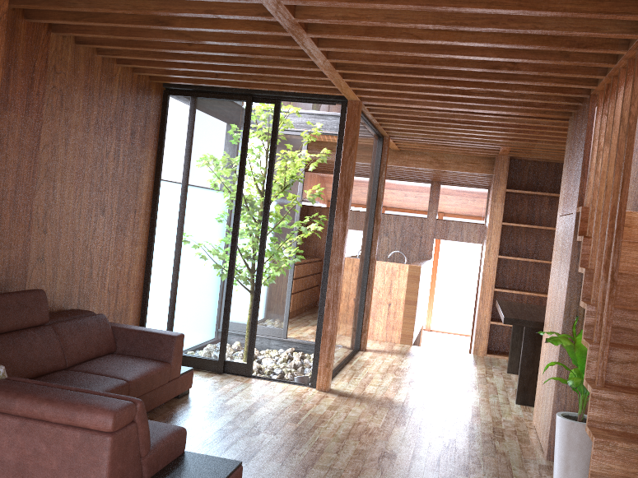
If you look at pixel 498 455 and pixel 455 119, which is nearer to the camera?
pixel 498 455

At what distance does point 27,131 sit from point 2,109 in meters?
0.26

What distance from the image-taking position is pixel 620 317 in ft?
12.3

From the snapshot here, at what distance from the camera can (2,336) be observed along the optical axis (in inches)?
150

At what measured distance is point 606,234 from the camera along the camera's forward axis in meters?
3.66

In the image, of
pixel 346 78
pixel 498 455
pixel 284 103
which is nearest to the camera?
pixel 498 455

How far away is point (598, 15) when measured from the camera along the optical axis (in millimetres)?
2994

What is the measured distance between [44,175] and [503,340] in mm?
5933

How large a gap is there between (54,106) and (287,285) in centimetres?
393

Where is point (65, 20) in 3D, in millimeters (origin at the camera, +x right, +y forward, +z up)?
(-1422, 4072, 1228)

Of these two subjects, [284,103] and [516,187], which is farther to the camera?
[516,187]

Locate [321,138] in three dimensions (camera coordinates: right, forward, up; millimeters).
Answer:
(29, 8808, 1211)

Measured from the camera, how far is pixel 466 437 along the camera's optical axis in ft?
16.1

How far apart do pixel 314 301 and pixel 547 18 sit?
802 centimetres

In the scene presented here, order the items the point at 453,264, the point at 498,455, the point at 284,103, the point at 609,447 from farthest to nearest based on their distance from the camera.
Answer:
the point at 453,264, the point at 284,103, the point at 498,455, the point at 609,447

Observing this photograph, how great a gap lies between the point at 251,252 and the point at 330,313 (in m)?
0.83

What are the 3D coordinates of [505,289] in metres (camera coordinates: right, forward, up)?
(2.15, 8.42, -0.58)

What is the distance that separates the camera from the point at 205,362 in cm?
598

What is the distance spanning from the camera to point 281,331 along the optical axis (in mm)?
7988

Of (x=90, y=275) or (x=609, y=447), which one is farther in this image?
(x=90, y=275)

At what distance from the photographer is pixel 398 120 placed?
6694mm

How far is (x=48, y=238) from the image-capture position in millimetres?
4611

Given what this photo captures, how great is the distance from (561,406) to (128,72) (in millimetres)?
3809
